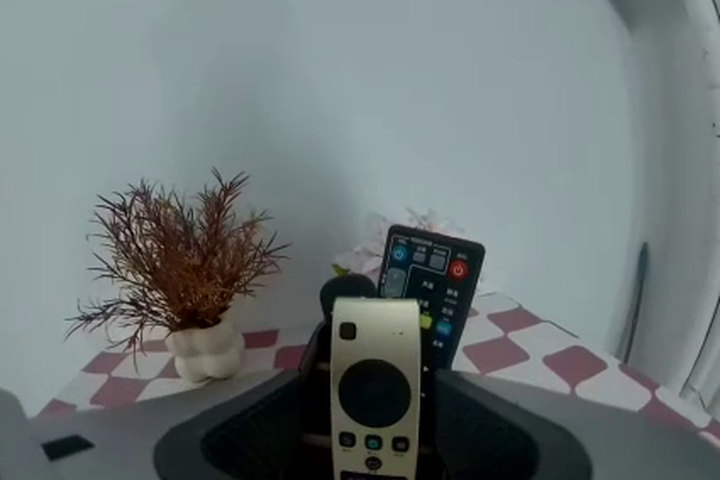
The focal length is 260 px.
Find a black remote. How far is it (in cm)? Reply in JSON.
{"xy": [434, 279], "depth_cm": 11.9}
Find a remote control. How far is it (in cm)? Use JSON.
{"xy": [375, 401], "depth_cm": 9.2}
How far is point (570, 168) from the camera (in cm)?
47.5
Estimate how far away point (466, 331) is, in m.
0.383
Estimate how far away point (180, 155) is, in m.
0.330
